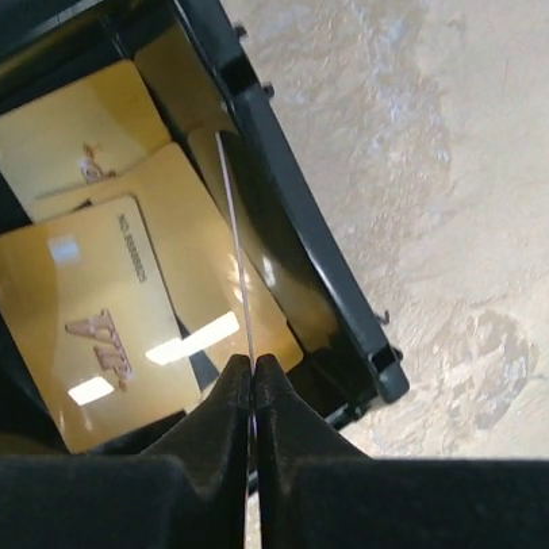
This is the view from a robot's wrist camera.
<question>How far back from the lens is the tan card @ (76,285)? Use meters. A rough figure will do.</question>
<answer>It's roughly 0.18 m from the lens.</answer>
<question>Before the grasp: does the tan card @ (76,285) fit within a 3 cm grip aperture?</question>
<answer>No</answer>
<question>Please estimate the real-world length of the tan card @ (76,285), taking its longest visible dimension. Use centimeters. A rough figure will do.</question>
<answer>I make the tan card @ (76,285) about 8 cm.</answer>
